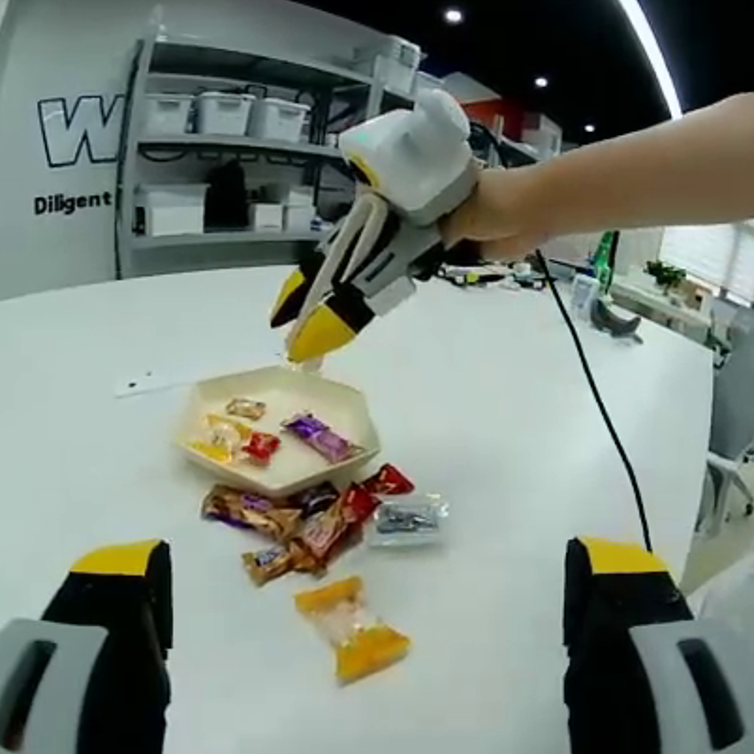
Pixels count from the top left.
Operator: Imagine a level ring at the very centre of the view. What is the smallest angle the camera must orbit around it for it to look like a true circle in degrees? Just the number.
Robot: 64
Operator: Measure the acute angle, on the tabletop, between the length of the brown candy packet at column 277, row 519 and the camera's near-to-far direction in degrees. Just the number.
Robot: 83
